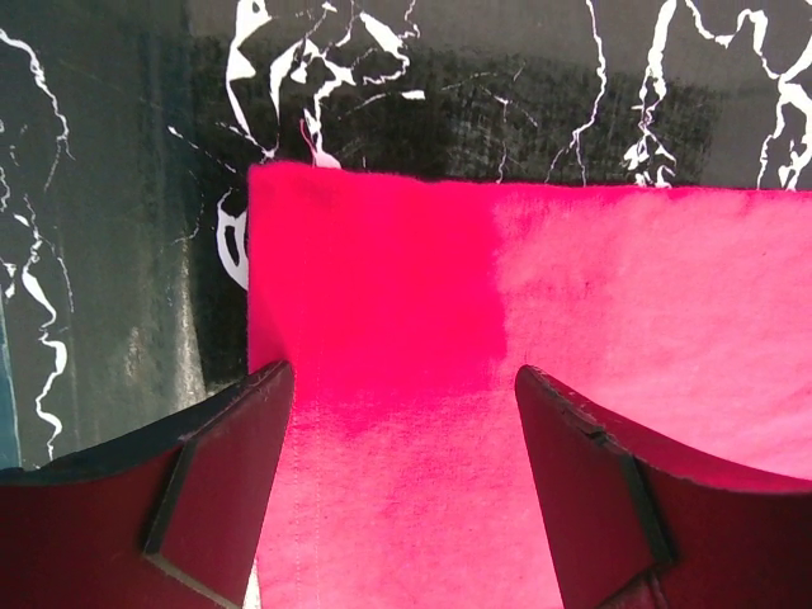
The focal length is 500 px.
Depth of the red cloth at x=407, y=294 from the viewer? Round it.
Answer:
15 cm
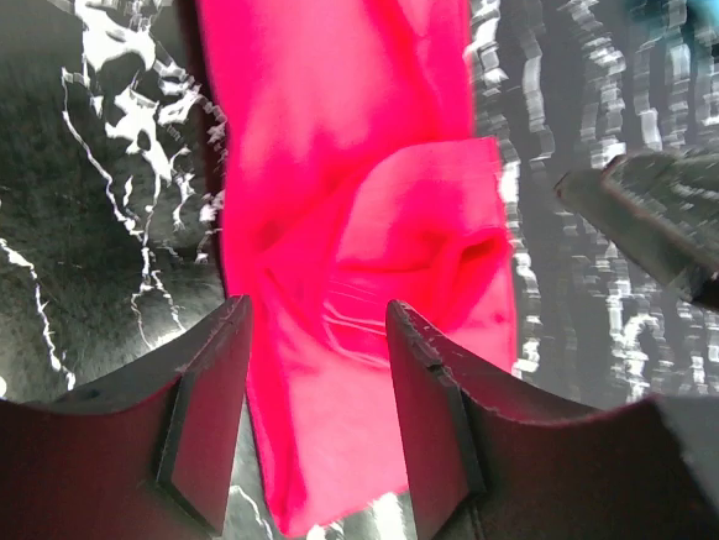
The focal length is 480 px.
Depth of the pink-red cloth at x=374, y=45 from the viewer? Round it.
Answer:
23 cm
